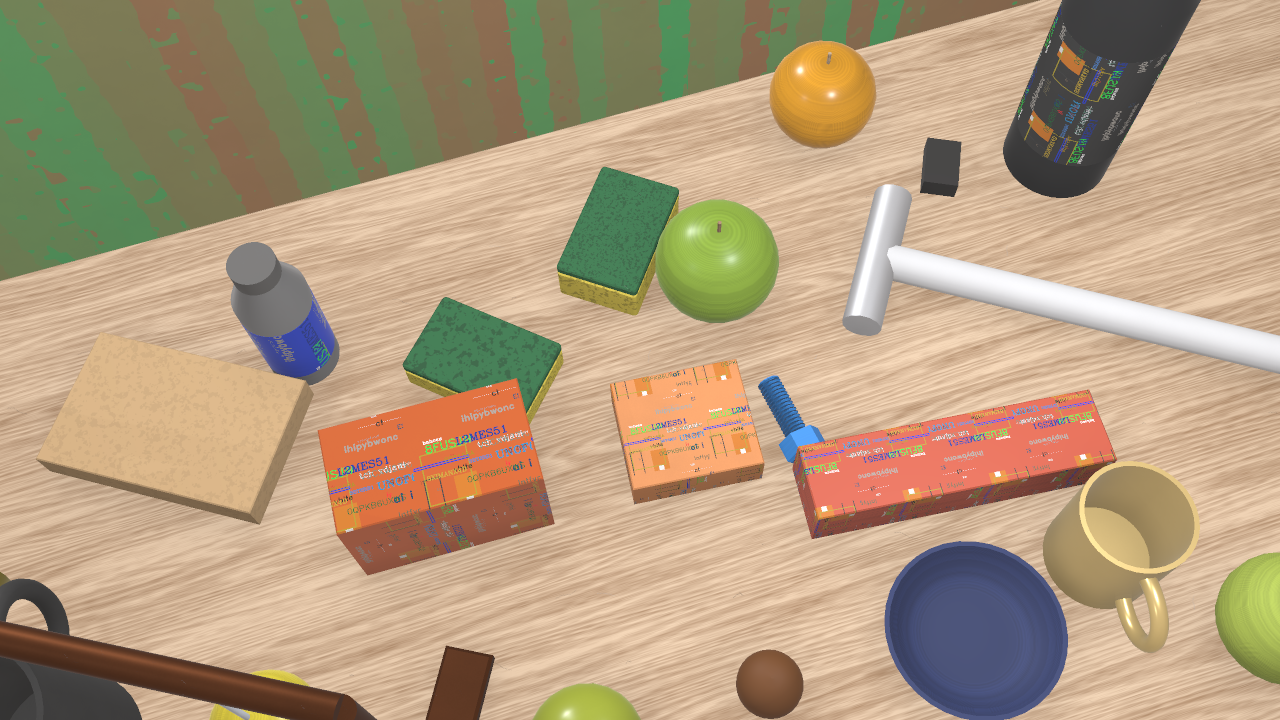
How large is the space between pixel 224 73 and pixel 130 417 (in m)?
0.379

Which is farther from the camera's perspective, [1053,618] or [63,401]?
[63,401]

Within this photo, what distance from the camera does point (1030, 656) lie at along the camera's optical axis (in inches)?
29.40

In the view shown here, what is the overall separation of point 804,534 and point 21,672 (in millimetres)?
452

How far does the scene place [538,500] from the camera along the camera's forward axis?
0.751m

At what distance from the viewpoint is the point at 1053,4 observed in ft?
3.216

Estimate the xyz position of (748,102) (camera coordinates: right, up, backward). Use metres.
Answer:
(0.083, 0.197, -0.943)

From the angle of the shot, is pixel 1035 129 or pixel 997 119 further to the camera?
pixel 997 119

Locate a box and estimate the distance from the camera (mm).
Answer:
(435, 477), 723 mm

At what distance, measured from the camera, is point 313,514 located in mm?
803

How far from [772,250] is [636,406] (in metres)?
0.137

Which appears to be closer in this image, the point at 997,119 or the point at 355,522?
the point at 355,522

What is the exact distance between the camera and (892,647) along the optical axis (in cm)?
73.6

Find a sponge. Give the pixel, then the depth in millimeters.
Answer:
(617, 240), 849 millimeters

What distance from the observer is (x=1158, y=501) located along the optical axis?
2.445 ft

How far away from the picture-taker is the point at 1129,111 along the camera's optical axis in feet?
2.673

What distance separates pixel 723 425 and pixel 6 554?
470 mm

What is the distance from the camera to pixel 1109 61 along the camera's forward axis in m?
0.767

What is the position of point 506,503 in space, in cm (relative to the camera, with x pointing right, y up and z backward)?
(-8.0, -8.6, -74.0)
